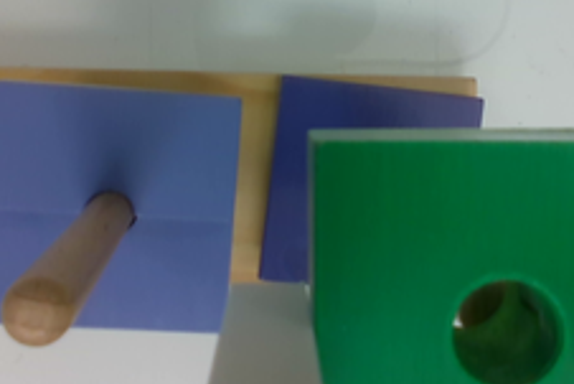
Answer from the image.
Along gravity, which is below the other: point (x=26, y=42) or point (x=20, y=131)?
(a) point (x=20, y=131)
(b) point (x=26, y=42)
(b)
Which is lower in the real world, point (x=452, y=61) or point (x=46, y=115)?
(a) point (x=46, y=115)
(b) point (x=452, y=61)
(b)
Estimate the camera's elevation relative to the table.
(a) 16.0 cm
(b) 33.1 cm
(b)
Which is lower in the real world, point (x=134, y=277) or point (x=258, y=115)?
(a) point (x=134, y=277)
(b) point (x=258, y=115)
(b)
